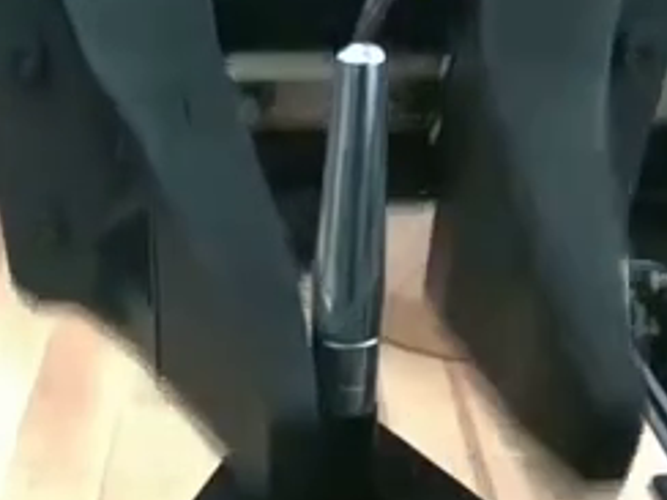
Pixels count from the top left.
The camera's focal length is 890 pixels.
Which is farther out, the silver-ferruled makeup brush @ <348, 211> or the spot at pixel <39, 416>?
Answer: The spot at pixel <39, 416>, I'd say.
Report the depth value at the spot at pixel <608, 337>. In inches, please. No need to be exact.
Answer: That's 4 in.
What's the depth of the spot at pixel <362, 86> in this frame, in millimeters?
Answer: The camera is 86 mm from the spot at pixel <362, 86>.
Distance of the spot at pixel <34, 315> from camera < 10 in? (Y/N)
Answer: N
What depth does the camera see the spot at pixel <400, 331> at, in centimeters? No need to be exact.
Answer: Somewhere near 52 cm.
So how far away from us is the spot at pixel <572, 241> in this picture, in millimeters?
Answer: 102 mm.
